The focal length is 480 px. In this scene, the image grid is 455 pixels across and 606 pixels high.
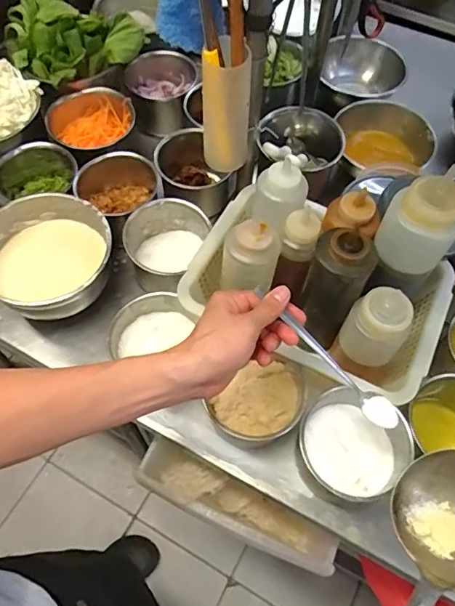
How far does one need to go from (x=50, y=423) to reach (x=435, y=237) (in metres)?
0.410

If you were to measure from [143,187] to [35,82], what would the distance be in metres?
0.231

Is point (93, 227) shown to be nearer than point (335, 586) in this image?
Yes

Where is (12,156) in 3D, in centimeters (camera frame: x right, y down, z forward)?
(-33.1, -22.6, 73.8)

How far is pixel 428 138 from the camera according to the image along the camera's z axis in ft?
2.625

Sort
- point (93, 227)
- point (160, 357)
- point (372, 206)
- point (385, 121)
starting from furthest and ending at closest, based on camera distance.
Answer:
point (385, 121) > point (93, 227) > point (372, 206) > point (160, 357)

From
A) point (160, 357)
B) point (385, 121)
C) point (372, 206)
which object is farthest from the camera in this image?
point (385, 121)

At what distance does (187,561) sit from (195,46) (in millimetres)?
1249

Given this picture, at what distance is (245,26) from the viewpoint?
51.5cm

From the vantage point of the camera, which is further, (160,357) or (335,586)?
(335,586)

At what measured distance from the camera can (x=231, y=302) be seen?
443mm

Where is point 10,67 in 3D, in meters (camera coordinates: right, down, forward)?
(-0.338, -0.366, 0.746)

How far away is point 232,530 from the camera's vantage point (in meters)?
0.670

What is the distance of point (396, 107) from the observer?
81.0cm

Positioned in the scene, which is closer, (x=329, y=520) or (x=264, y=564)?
(x=329, y=520)

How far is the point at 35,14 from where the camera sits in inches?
30.45

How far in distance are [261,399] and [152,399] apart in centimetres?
20.5

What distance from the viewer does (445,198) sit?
0.480m

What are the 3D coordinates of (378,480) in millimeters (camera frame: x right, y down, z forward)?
(171, 202, 543)

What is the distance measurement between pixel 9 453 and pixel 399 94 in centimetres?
116.1

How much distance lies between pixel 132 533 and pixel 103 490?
145mm

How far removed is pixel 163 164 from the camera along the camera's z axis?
30.49 inches

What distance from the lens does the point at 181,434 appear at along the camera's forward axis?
60.7cm
